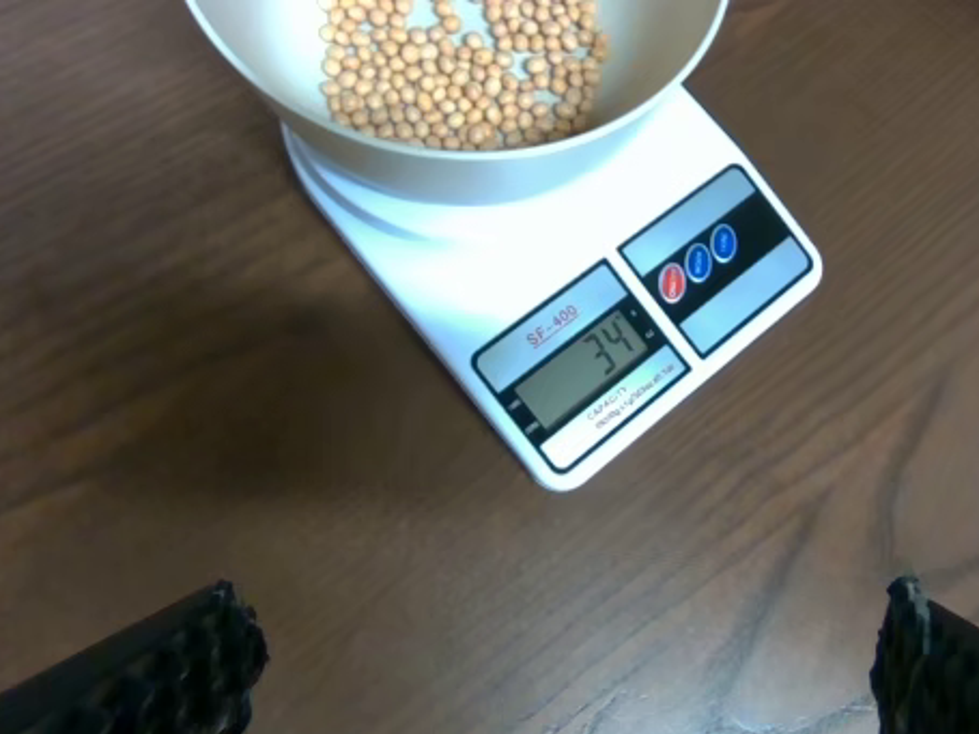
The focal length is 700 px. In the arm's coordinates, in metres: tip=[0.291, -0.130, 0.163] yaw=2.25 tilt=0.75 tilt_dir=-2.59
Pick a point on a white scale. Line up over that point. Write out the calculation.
White scale: at (584, 293)
Where the gripper would land: (514, 605)
Error right in the picture: about 0.022 m
Error up in the picture: about 0.117 m
Picture right, in the arm's axes = (cos(yaw), sin(yaw)) = (cos(2.25), sin(2.25)) = (-0.628, 0.778)
Picture up, in the arm's axes = (-sin(yaw), cos(yaw)) = (-0.778, -0.628)
Move = error right * picture right + error up * picture up = 0.022 * (-0.628, 0.778) + 0.117 * (-0.778, -0.628) = (-0.105, -0.056) m
Target = tip + move = (0.291, -0.130) + (-0.105, -0.056) = (0.186, -0.186) m
Distance to move = sqrt((-0.105)^2 + (-0.056)^2) = 0.119 m
Already lined up (within 0.02 m)? 0.119 >= 0.02, so no
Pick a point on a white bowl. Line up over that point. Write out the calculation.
White bowl: at (474, 184)
Where the gripper would land: (514, 605)
Error right in the picture: about -0.020 m
Error up in the picture: about 0.123 m
Picture right, in the arm's axes = (cos(yaw), sin(yaw)) = (cos(2.25), sin(2.25)) = (-0.628, 0.778)
Picture up, in the arm's axes = (-sin(yaw), cos(yaw)) = (-0.778, -0.628)
Move = error right * picture right + error up * picture up = -0.020 * (-0.628, 0.778) + 0.123 * (-0.778, -0.628) = (-0.083, -0.093) m
Target = tip + move = (0.291, -0.130) + (-0.083, -0.093) = (0.208, -0.223) m
Distance to move = sqrt((-0.083)^2 + (-0.093)^2) = 0.125 m
Already lined up (within 0.02 m)? 0.125 >= 0.02, so no
